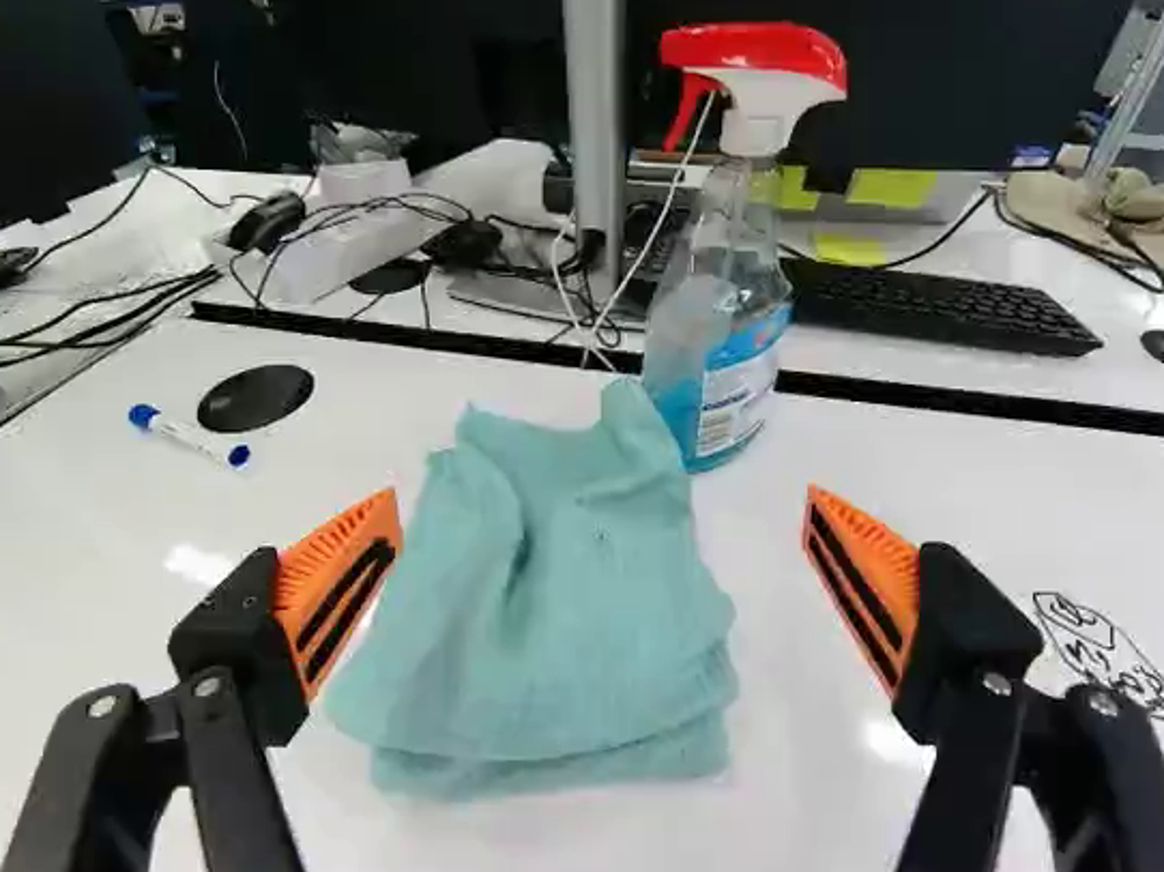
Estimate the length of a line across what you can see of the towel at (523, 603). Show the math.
Physical span: about 22.1 cm
Edge pixels: (507, 416), (540, 789)
Span in the image = sqrt((540 - 507)^2 + (789 - 416)^2) = 374 px
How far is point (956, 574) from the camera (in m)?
0.122
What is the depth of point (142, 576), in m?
0.308
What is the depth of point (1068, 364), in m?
0.462
